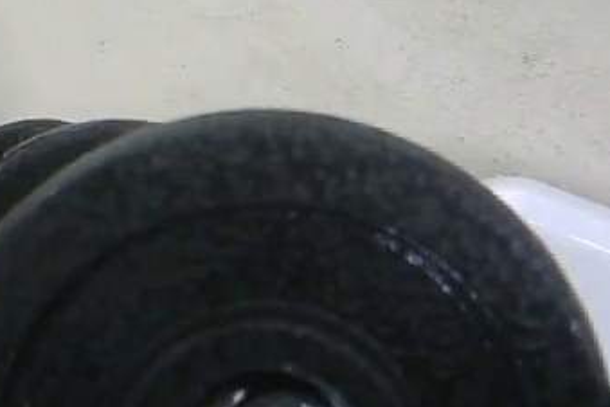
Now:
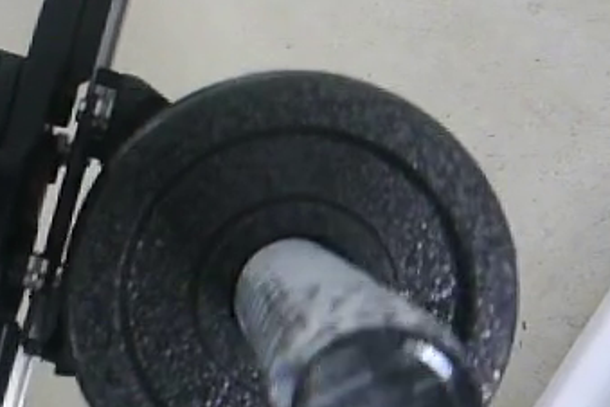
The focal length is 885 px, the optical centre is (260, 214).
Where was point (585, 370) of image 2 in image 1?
hidden
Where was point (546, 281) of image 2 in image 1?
hidden
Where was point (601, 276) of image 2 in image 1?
hidden
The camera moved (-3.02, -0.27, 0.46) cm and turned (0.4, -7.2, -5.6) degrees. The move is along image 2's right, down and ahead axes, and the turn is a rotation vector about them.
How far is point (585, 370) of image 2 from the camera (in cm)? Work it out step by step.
Same point in image 1: hidden, so can't triangulate
Estimated depth ≈ 34.9 cm
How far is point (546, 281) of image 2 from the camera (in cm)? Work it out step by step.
Same point in image 1: hidden, so can't triangulate
Estimated depth ≈ 37.5 cm
